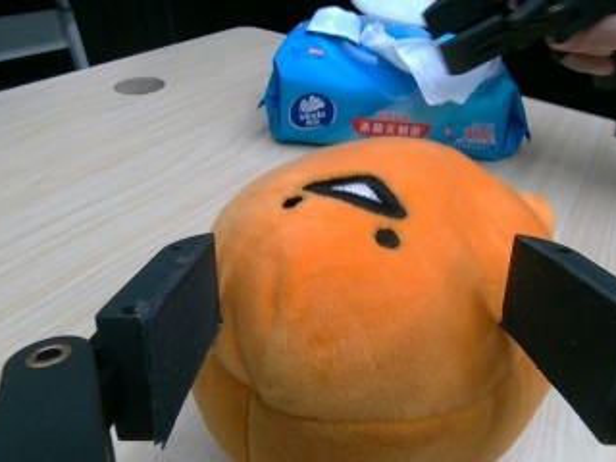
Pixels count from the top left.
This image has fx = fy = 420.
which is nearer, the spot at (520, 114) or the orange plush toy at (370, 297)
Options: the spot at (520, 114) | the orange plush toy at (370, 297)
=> the orange plush toy at (370, 297)
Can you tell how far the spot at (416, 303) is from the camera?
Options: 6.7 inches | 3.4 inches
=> 3.4 inches
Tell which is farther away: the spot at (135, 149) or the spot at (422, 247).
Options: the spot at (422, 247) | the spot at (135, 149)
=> the spot at (135, 149)
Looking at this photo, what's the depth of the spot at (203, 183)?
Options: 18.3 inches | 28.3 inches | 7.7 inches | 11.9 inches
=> 11.9 inches
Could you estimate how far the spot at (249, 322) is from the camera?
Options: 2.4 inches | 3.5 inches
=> 3.5 inches
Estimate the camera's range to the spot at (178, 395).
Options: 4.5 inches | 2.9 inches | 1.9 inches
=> 2.9 inches
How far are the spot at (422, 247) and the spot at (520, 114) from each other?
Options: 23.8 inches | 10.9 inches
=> 10.9 inches
